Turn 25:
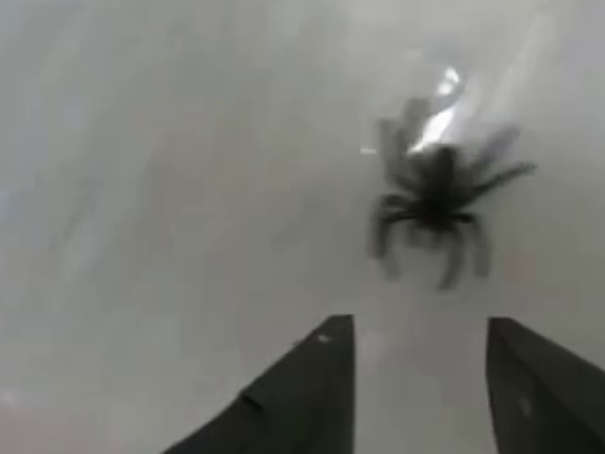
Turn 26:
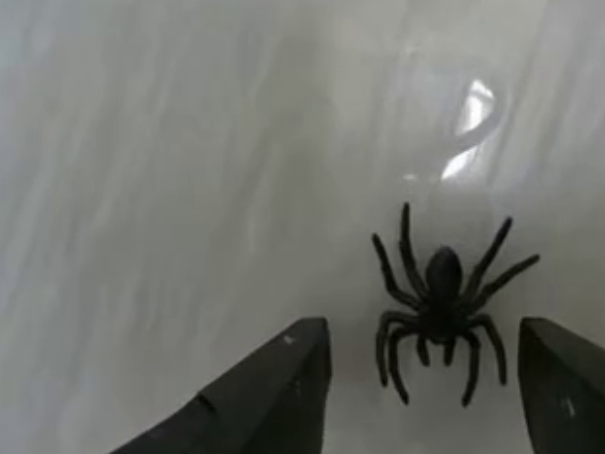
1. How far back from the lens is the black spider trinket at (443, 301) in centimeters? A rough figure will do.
11
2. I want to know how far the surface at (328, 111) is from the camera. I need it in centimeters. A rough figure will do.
10
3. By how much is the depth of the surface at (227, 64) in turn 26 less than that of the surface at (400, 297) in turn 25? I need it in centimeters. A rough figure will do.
2
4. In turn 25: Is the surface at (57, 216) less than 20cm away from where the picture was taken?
Yes.
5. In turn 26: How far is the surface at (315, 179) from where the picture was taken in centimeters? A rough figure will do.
11
